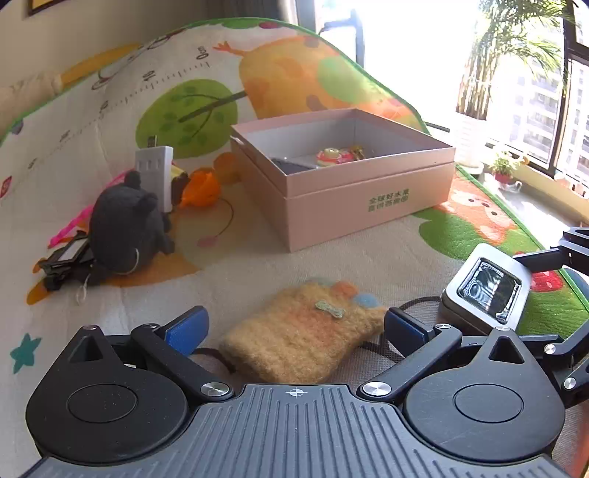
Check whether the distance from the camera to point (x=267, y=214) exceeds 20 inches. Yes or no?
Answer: no
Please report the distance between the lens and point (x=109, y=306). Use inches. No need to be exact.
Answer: ~7 inches
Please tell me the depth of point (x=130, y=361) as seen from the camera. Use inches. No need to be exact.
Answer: ~3 inches
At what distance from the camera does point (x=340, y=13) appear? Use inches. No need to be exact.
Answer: ~77 inches
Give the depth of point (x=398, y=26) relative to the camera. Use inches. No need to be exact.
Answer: ~72 inches
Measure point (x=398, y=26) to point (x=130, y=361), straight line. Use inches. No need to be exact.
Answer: ~114 inches
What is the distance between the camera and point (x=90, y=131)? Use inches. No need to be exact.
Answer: ~13 inches
